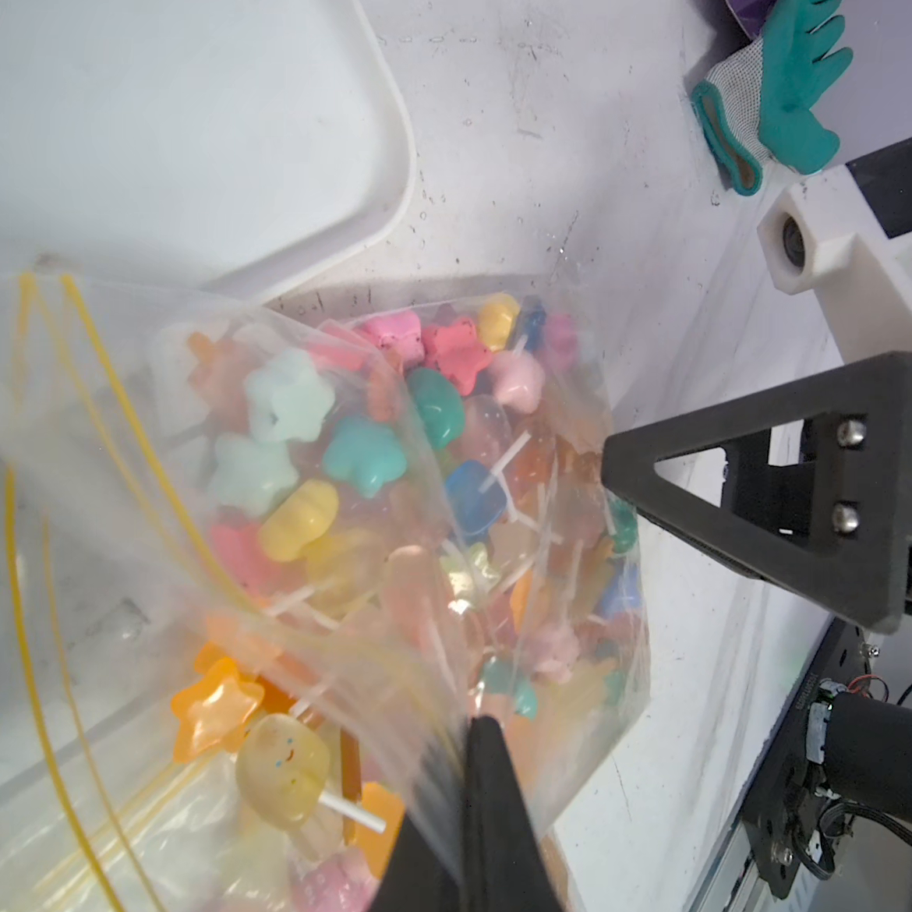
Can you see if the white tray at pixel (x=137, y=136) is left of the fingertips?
Yes

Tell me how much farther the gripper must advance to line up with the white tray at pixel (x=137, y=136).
Roughly 84 millimeters

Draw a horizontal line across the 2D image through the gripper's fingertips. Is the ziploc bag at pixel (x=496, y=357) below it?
No

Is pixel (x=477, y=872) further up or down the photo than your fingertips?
Down

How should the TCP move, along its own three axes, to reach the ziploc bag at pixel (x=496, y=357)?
Right: 8 millimeters; up: 35 millimeters; forward: 108 millimeters

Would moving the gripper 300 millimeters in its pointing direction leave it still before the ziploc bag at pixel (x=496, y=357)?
No

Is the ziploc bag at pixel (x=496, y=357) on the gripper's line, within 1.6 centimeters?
No

